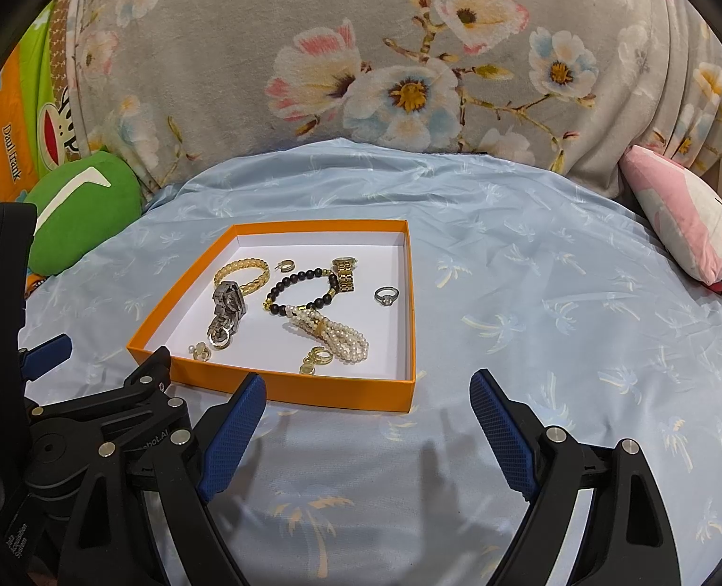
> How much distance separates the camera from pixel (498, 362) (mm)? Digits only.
179
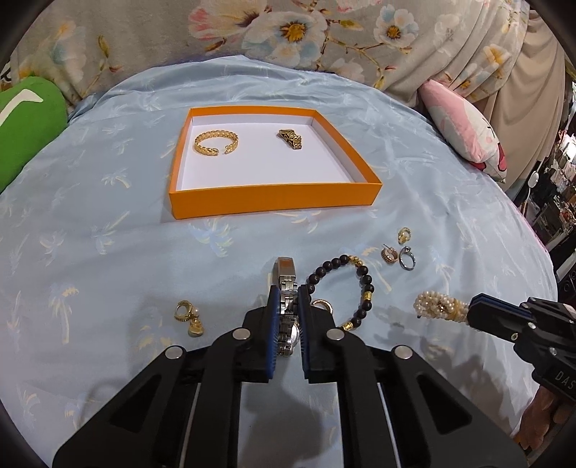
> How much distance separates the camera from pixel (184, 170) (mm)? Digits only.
220
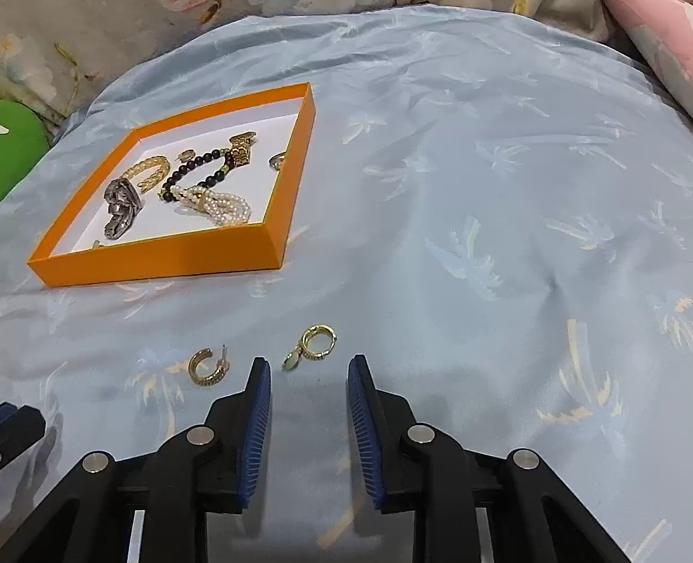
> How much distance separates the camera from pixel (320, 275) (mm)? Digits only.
171
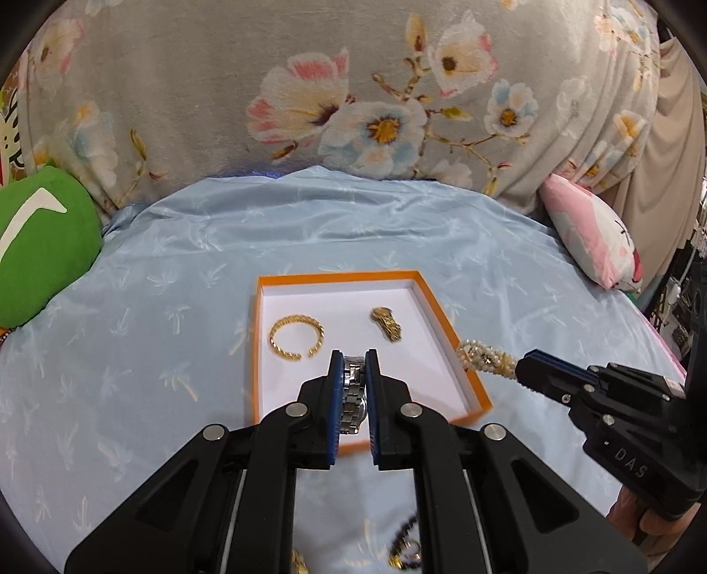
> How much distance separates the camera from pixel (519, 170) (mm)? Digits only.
563
